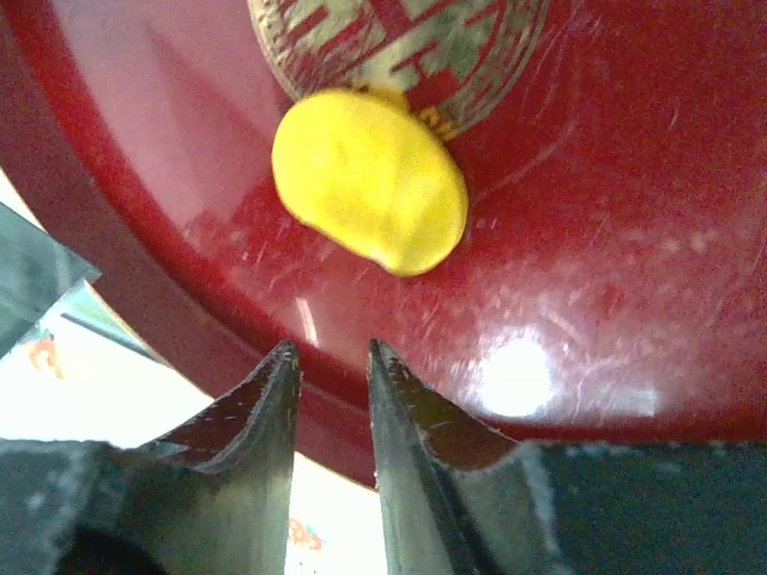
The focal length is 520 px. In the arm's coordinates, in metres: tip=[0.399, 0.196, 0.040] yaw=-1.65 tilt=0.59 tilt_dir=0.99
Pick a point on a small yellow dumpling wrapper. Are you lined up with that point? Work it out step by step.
Small yellow dumpling wrapper: pixel (367, 174)
Spot straight below the gripper: (370, 307)
Error right in the picture ≈ 0.003 m
Error up in the picture ≈ 0.050 m
Picture right, in the arm's axes = (cos(yaw), sin(yaw)) = (cos(-1.65), sin(-1.65)) = (-0.079, -0.997)
Picture up, in the arm's axes = (-sin(yaw), cos(yaw)) = (0.997, -0.079)
Move = error right · picture right + error up · picture up = 0.003 · (-0.079, -0.997) + 0.050 · (0.997, -0.079) = (0.050, -0.007) m
Target = tip + move = (0.399, 0.196) + (0.050, -0.007) = (0.449, 0.189) m
Length of the move = √(0.050² + (-0.007)²) = 0.050 m
Lined up (within 0.02 m)? 0.050 ≥ 0.02, so no
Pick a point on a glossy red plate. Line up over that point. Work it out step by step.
Glossy red plate: pixel (621, 316)
Spot straight below the gripper: (370, 307)
Error right in the picture ≈ 0.067 m
Error up in the picture ≈ 0.022 m
Picture right, in the arm's axes = (cos(yaw), sin(yaw)) = (cos(-1.65), sin(-1.65)) = (-0.079, -0.997)
Picture up, in the arm's axes = (-sin(yaw), cos(yaw)) = (0.997, -0.079)
Move = error right · picture right + error up · picture up = 0.067 · (-0.079, -0.997) + 0.022 · (0.997, -0.079) = (0.017, -0.069) m
Target = tip + move = (0.399, 0.196) + (0.017, -0.069) = (0.416, 0.127) m
Length of the move = √(0.017² + (-0.069)²) = 0.071 m
Lined up to begin with (within 0.02 m)? 0.071 ≥ 0.02, so no
